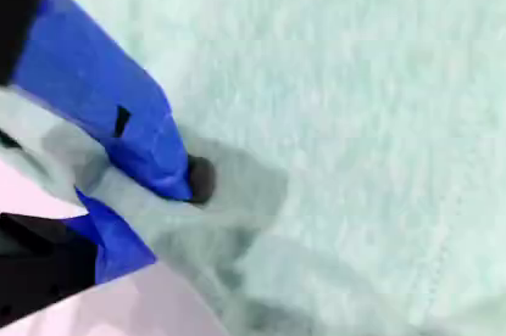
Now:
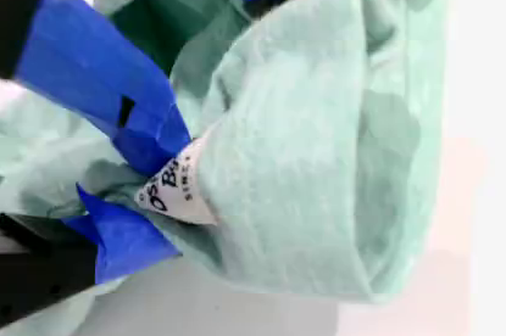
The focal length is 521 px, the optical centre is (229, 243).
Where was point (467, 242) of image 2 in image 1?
out of view
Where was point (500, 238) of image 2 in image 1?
out of view
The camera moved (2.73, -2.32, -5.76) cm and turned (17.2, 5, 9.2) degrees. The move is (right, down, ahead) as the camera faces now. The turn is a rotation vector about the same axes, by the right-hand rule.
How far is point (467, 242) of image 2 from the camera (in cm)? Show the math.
In image 1: out of view, so can't triangulate
Depth by eye ~ 14.5 cm
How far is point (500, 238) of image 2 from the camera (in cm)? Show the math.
In image 1: out of view, so can't triangulate
Depth by eye ~ 14.1 cm
